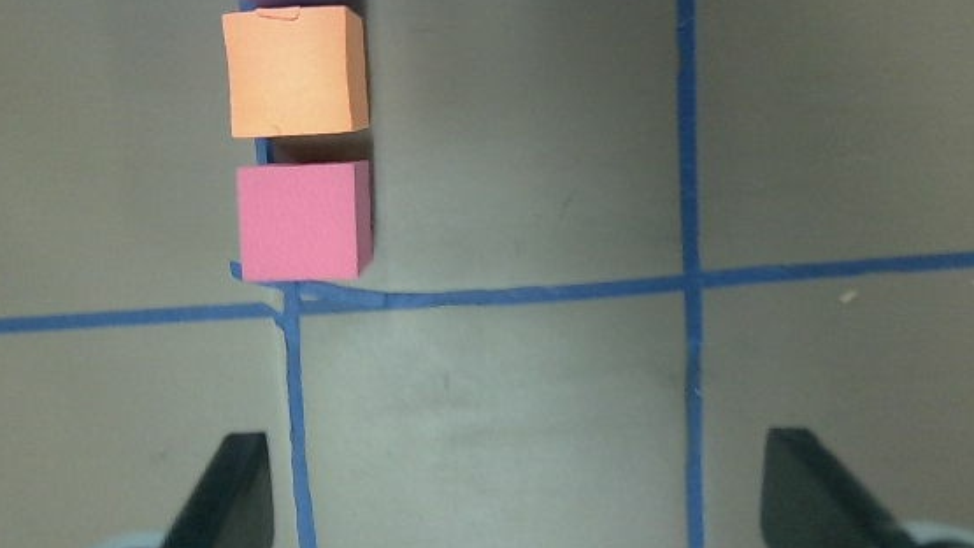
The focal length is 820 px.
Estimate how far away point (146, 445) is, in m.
0.50
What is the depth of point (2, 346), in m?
0.49
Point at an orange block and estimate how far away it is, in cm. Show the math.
Position in the image: (297, 58)
Edge pixels: (292, 7), (299, 133)
Span in pixels = sqrt((299 - 292)**2 + (133 - 7)**2) = 126 px
Real span ~ 5.9 cm
Distance = focal length * real span / span in pixels = 820 * 5.9 / 126 = 38.4 cm
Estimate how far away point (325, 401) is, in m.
0.49
